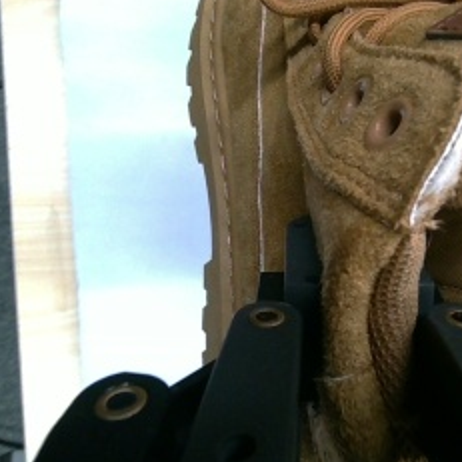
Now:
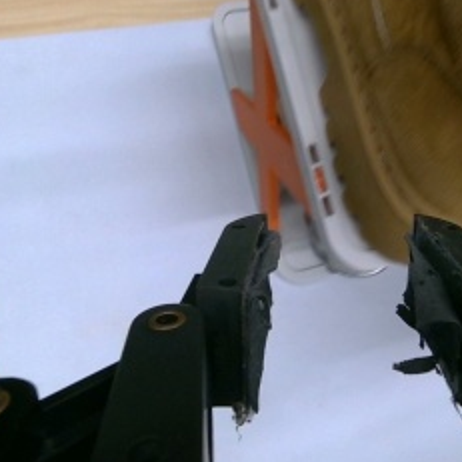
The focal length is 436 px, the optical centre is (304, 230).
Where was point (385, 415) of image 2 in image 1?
hidden
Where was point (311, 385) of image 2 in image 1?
hidden
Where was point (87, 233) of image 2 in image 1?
[172, 153]
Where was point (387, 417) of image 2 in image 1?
hidden
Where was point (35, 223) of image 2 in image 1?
[127, 135]
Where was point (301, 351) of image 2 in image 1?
hidden
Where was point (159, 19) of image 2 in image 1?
out of view
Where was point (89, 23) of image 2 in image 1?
out of view
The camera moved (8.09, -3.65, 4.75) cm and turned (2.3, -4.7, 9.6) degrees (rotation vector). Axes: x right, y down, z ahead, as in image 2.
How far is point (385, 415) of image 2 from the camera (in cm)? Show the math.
Same point in image 1: hidden, so can't triangulate
Estimated depth ≈ 37.7 cm
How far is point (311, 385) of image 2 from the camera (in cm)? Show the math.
Same point in image 1: hidden, so can't triangulate
Estimated depth ≈ 36.7 cm
